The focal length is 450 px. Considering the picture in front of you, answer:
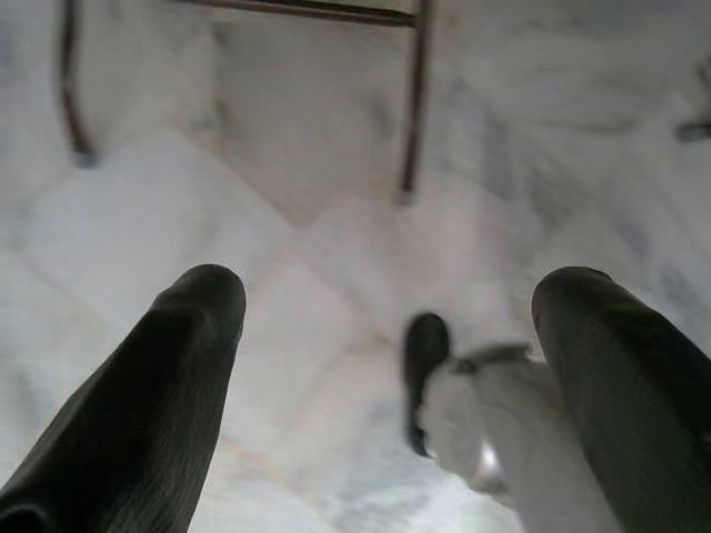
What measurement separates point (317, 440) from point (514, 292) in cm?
34.5

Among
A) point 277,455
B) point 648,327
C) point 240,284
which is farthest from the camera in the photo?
point 277,455

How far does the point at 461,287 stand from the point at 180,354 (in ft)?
1.94

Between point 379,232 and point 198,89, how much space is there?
0.34 metres

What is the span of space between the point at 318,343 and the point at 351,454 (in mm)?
159

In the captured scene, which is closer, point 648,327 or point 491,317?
point 648,327

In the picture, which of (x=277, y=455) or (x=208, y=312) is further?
(x=277, y=455)

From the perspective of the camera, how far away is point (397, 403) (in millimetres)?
621

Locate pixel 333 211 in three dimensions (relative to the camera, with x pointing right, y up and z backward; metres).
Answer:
(-0.039, 0.076, -0.636)

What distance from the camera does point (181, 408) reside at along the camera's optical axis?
6.7cm

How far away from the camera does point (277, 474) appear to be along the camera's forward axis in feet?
2.00

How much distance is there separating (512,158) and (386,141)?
18.8cm

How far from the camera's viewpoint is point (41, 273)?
62.2 cm

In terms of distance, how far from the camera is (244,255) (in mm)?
630

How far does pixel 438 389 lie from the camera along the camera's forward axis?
34.8cm

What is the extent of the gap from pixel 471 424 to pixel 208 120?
1.837 ft

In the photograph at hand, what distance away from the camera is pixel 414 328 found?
0.61m

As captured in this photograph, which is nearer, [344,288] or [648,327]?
[648,327]

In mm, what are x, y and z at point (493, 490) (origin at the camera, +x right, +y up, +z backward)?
(75, -128, -253)

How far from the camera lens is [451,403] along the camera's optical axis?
315mm

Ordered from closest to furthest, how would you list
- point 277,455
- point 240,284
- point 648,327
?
point 648,327
point 240,284
point 277,455

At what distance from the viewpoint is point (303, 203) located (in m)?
0.64

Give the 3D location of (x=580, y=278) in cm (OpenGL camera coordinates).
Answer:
(4.7, -0.3, -9.6)
